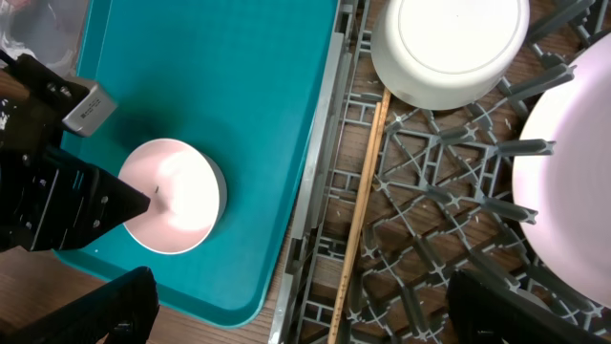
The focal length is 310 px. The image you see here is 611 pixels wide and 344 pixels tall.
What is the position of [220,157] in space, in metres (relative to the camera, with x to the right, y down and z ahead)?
(-0.095, -0.016, 0.358)

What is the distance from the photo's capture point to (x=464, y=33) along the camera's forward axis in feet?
0.72

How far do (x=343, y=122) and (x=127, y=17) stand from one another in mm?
296

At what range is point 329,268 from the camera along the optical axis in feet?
1.09

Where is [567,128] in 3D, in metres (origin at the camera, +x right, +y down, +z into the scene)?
(0.216, -0.034, 0.251)

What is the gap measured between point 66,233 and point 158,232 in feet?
0.39

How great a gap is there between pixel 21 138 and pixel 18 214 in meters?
0.06

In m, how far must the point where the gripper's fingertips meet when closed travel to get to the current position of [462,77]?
0.20

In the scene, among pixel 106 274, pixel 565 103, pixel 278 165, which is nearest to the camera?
pixel 565 103

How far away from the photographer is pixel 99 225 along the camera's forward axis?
25.8 centimetres

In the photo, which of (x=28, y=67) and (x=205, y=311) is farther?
(x=205, y=311)

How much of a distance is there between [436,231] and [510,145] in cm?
10.1

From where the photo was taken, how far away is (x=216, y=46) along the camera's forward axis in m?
0.35

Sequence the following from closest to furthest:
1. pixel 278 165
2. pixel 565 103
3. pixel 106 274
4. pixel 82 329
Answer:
1. pixel 82 329
2. pixel 565 103
3. pixel 278 165
4. pixel 106 274

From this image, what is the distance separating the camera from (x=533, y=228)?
0.24 m

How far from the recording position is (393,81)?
0.838 feet

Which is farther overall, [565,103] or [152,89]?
[152,89]

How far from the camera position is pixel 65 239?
23.4cm

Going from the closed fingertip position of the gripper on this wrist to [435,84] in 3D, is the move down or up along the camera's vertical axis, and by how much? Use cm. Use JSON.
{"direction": "up", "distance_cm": 9.9}

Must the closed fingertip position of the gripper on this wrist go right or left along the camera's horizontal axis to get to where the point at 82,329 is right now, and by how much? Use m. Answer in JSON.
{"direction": "left", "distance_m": 0.046}

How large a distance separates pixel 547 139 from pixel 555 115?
0.02 m

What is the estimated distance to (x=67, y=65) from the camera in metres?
0.39

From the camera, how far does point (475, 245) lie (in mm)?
300

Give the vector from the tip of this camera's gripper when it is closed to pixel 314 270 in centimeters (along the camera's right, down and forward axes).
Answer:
(1.3, 7.4, 24.1)

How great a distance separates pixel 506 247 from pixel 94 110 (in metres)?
0.39

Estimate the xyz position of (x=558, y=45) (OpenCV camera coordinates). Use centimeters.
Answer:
(23.6, -11.6, 28.3)

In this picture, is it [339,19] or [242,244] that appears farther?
[242,244]
